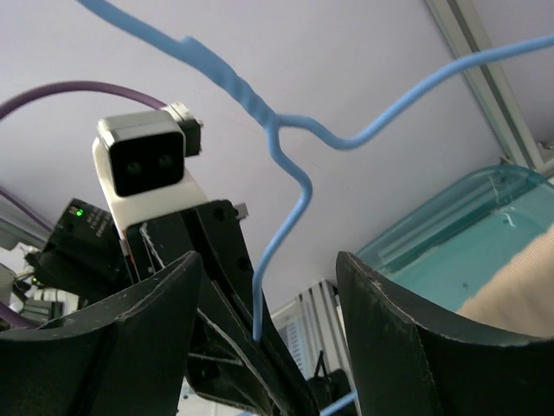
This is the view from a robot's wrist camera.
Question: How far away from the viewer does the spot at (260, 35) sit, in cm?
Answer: 46

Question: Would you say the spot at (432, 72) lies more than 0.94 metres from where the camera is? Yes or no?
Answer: No.

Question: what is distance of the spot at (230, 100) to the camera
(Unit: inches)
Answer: 20

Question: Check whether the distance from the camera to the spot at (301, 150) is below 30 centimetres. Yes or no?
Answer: No.

